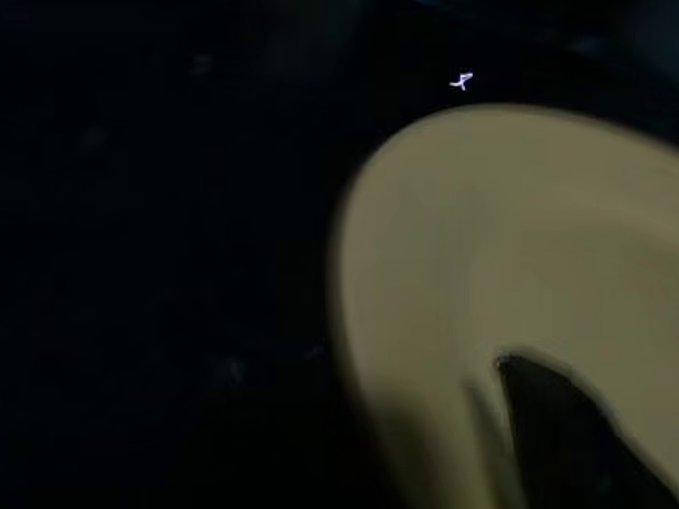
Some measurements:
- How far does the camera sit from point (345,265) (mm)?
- 132 millimetres
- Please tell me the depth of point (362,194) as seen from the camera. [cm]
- 14.6 centimetres
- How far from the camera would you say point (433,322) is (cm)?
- 13.2 centimetres
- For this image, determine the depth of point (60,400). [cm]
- 12.7 centimetres
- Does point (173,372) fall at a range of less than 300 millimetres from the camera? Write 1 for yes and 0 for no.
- 1
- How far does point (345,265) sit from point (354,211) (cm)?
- 1.5 centimetres
